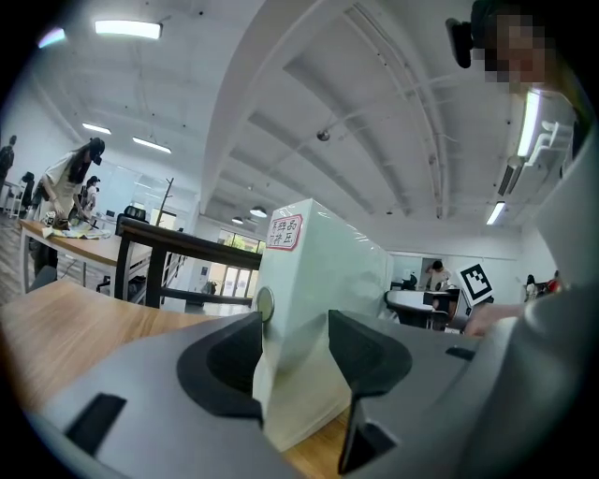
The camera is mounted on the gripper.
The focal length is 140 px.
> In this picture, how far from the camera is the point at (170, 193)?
About 401 centimeters
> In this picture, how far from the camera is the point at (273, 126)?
About 274 centimeters
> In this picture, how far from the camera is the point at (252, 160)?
About 404 centimeters
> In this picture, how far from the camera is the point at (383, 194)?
About 421 centimeters
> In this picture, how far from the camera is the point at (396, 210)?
About 487 centimeters
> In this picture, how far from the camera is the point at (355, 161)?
About 326 centimeters
